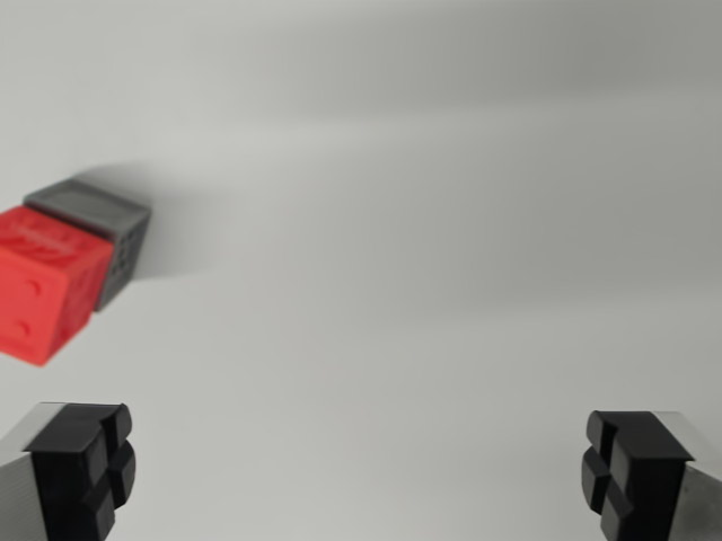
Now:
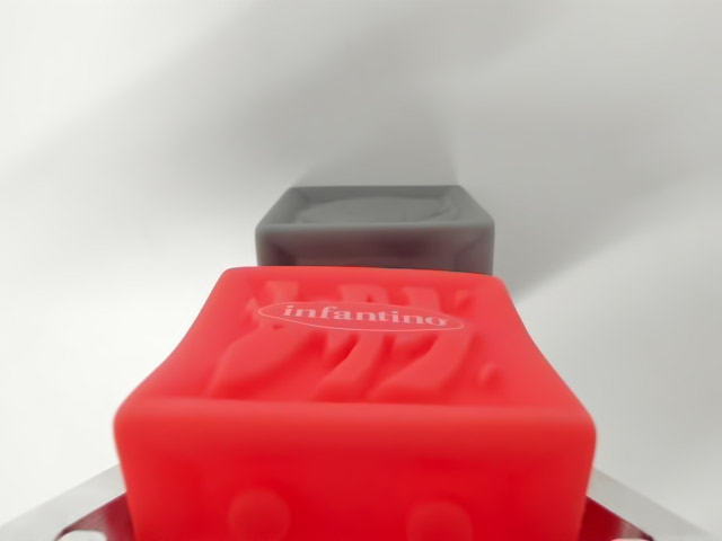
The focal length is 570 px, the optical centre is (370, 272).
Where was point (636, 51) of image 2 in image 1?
[241, 183]
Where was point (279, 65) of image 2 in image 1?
[80, 124]
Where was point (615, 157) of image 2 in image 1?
[224, 224]
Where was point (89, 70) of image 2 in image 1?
out of view
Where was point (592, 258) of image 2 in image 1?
[205, 265]
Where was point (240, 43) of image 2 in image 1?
[64, 107]
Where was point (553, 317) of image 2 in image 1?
[181, 285]
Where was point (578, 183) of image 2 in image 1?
[205, 229]
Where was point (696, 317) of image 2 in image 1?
[246, 309]
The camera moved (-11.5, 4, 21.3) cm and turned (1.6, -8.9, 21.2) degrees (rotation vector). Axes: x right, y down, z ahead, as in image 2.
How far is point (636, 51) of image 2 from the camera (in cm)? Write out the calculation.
In image 1: (241, 183)
Lens distortion: small
Corrected for the turn = (241, 183) rotated by (-1.6, 8.9, -21.2) degrees = (310, 236)
Parallax in x = 310 - 636 = -326 px
Pixels from centre = 310 - 370 = -60 px
Depth = (focal length * move right - pixels from centre * move ahead) / parallax = (570 * (-11.5) - (-60) * 21.3) / (-326) = (-6555 - (-1278)) / (-326) = -5277 / (-326) = 16.2 cm
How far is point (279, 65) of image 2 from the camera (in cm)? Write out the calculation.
In image 1: (80, 124)
Lens distortion: small
Corrected for the turn = (80, 124) rotated by (-1.6, 8.9, -21.2) degrees = (156, 241)
Parallax in y = 241 - 65 = 176 px
Pixels from centre = 241 - 272 = -31 px
Depth = (focal length * move down - pixels from centre * move ahead) / parallax = (570 * 4 - (-31) * 21.3) / 176 = (2280 - (-660.3)) / 176 = 2940.3 / 176 = 16.7 cm
